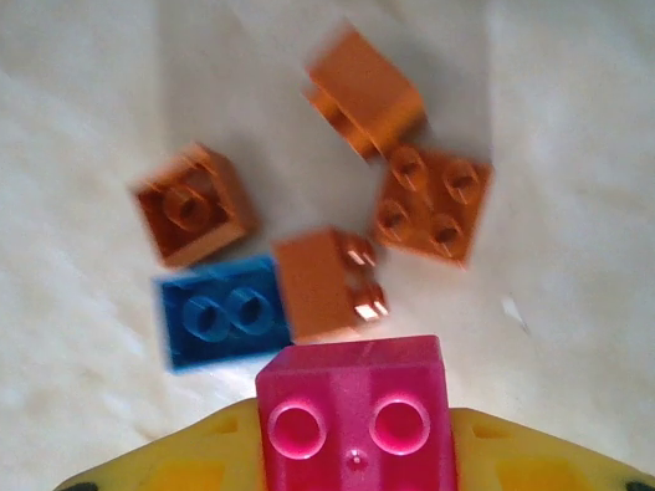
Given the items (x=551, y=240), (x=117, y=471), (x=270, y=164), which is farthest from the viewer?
(x=270, y=164)

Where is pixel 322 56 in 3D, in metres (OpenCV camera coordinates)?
(-0.001, -0.056, 0.146)

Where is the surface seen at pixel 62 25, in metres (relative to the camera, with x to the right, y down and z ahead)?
(-0.115, -0.095, 0.216)

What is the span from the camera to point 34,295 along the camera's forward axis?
21.1cm

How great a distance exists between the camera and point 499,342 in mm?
156

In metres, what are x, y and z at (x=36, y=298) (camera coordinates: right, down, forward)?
(-0.123, 0.023, 0.210)

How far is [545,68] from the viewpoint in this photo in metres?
0.157

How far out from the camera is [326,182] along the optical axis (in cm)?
17.6

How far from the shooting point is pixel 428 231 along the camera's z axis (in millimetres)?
144

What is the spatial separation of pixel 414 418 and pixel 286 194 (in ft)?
0.390

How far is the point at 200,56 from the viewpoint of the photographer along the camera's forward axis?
195 mm

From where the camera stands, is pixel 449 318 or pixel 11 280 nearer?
pixel 449 318

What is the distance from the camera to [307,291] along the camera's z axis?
0.142 meters

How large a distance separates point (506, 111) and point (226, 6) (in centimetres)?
11.5

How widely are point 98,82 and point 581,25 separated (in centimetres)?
18.6

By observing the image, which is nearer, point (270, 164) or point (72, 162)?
point (270, 164)

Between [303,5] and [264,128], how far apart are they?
1.91 inches

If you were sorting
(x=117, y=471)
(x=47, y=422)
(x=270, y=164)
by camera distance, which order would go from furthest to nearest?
(x=47, y=422) → (x=270, y=164) → (x=117, y=471)

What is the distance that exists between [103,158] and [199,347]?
0.095 metres

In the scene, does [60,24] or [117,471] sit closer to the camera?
[117,471]

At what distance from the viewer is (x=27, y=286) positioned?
212mm

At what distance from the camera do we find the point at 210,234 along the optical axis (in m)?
0.162

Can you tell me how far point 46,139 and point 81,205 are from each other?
3.5 centimetres
